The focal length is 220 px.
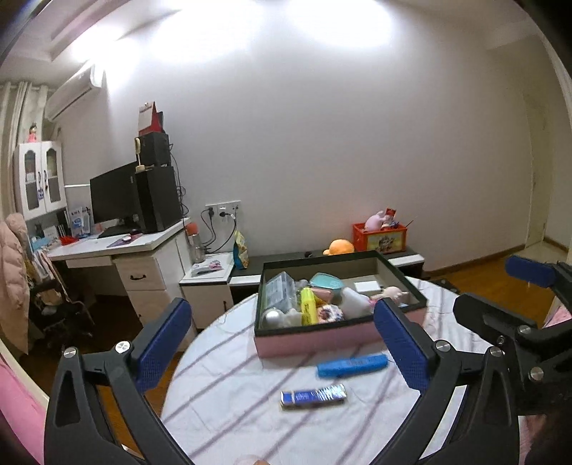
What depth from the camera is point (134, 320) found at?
1.433 m

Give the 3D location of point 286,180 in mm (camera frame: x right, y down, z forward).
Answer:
(39, -350, 1383)

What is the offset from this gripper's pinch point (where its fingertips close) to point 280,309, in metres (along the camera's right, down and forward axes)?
(0.000, 0.090, 0.228)

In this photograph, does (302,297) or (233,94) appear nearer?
(302,297)

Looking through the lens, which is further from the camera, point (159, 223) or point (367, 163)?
point (367, 163)

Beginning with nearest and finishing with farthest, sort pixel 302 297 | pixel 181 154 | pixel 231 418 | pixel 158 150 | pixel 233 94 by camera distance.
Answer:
pixel 231 418 → pixel 302 297 → pixel 158 150 → pixel 233 94 → pixel 181 154

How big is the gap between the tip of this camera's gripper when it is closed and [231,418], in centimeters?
20.7

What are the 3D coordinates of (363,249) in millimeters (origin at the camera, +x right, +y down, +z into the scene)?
(515, 87, 1305)

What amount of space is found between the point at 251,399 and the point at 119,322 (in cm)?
183.1

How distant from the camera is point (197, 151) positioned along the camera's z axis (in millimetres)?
1315

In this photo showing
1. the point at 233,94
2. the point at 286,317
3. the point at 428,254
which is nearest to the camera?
the point at 286,317

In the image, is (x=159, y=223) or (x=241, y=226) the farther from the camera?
(x=241, y=226)

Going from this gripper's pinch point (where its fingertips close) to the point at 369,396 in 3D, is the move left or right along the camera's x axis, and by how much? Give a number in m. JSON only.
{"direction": "right", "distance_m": 0.112}

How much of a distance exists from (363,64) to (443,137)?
33.18 inches

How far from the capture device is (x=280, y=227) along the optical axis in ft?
4.831

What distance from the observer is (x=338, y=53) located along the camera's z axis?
3.638ft

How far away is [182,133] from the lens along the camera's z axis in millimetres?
1273

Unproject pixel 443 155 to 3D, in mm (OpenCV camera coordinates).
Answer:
(1298, -634, 1313)

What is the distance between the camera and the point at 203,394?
22.9 cm

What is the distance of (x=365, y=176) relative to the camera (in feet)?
4.512

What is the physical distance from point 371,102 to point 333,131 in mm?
381

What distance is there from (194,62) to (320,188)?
4.273 ft

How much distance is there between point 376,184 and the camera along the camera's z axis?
139.1 cm

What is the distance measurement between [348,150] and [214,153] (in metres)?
0.880

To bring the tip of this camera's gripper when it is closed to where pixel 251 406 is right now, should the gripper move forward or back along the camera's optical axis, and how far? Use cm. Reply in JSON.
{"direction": "forward", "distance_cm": 8.3}

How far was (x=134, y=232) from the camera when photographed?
1160 millimetres

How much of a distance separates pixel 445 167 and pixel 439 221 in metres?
0.455
